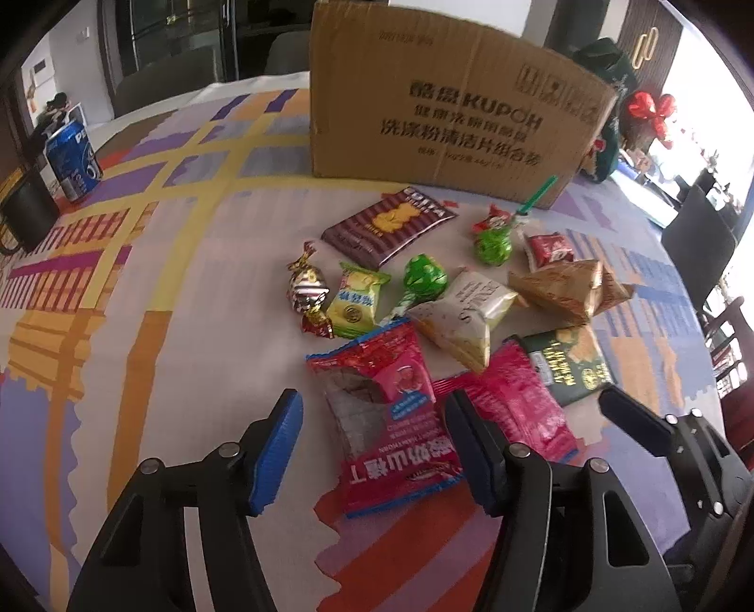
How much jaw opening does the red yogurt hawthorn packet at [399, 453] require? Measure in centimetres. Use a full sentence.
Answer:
The width across the red yogurt hawthorn packet at [399, 453] works out to 4.3 cm.
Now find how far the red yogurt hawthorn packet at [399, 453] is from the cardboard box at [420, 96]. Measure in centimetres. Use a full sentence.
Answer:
The vector from the cardboard box at [420, 96] to the red yogurt hawthorn packet at [399, 453] has a length of 21.0 cm.
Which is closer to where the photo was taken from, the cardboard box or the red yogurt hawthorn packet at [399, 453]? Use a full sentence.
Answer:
Weighing the cardboard box against the red yogurt hawthorn packet at [399, 453] for camera distance, the nearer is the red yogurt hawthorn packet.
